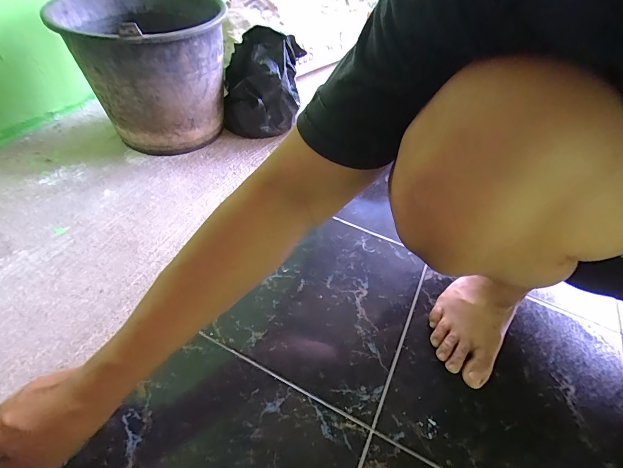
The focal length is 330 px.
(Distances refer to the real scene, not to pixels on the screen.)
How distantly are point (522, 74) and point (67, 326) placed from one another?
1.835 feet

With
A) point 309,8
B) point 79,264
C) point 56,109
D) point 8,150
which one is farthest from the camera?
point 309,8

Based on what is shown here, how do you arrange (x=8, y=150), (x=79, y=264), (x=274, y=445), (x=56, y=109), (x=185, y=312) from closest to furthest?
(x=185, y=312) < (x=274, y=445) < (x=79, y=264) < (x=8, y=150) < (x=56, y=109)

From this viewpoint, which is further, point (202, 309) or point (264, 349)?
point (264, 349)

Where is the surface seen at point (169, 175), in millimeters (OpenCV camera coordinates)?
(-291, -120, 670)

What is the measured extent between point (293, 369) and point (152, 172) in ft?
1.628

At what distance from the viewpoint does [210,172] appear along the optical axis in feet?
2.223

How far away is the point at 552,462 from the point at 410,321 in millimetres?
220

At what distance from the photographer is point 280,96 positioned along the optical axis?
2.297 ft

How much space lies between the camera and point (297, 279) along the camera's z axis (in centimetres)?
52.1

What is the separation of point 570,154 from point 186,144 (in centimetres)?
68.9

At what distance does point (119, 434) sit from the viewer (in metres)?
0.369

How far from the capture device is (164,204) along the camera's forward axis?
0.615m

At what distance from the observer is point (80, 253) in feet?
1.733

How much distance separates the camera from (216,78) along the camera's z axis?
2.166ft

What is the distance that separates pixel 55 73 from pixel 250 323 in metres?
0.763

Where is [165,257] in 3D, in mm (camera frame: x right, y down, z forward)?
(-238, 39, 531)

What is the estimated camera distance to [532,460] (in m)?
0.383

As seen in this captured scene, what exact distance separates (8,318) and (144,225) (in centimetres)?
22.0

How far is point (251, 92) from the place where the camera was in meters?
0.677

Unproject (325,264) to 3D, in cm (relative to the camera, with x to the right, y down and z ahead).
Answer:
(2.4, 5.0, 54.2)

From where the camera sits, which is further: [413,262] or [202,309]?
[413,262]

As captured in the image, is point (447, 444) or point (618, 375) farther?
point (618, 375)
